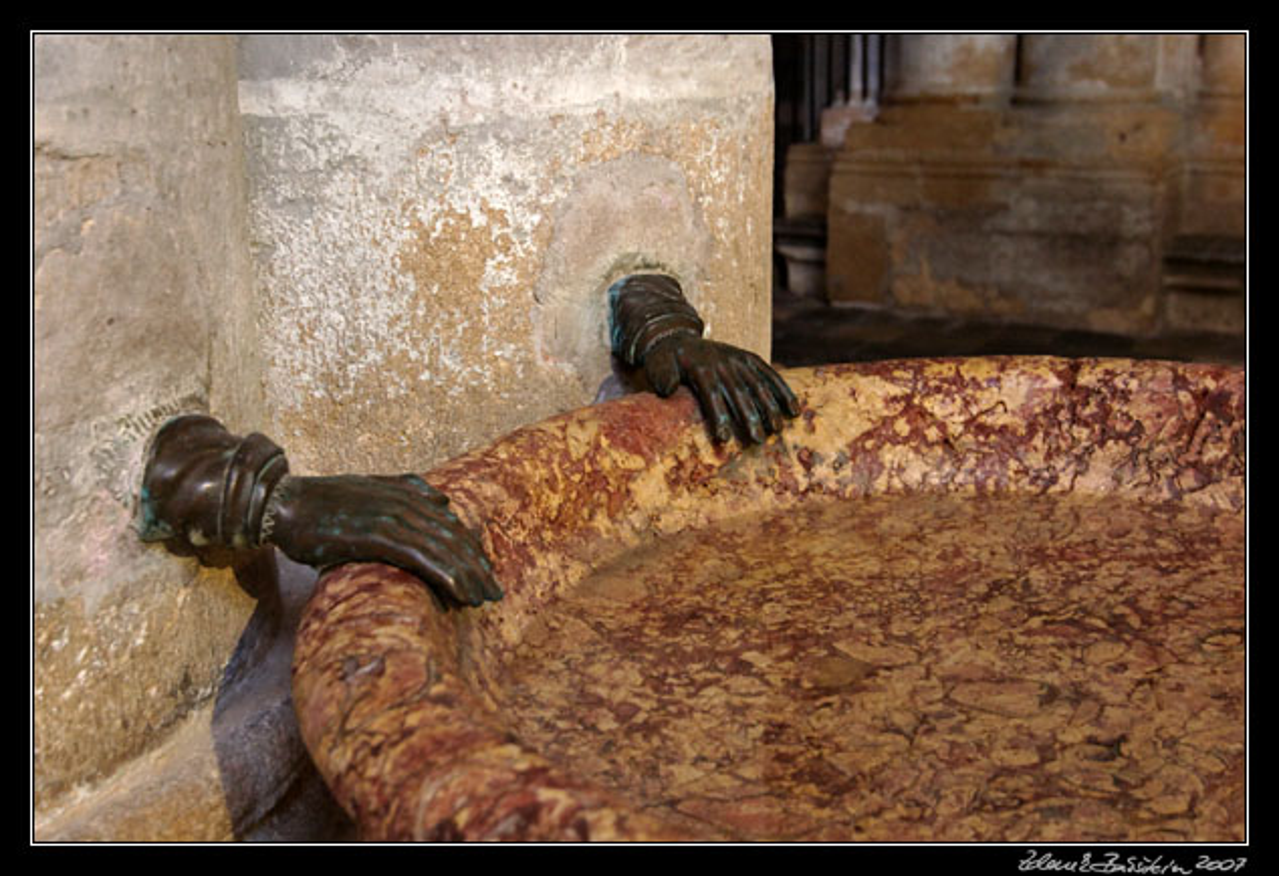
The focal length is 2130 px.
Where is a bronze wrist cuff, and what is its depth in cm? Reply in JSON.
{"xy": [208, 485], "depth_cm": 152.2}
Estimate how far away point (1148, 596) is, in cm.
153.3
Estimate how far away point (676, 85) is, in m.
1.95
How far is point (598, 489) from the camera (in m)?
1.63
